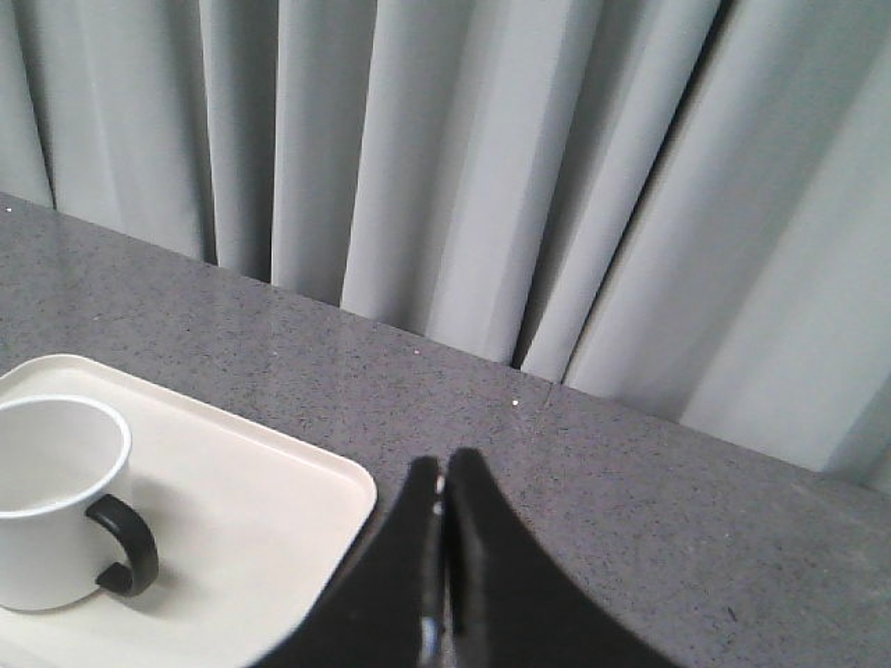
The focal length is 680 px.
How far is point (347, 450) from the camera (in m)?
0.53
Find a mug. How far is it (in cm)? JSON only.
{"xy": [66, 444], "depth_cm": 42.4}
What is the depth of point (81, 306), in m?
0.63
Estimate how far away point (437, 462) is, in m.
0.11
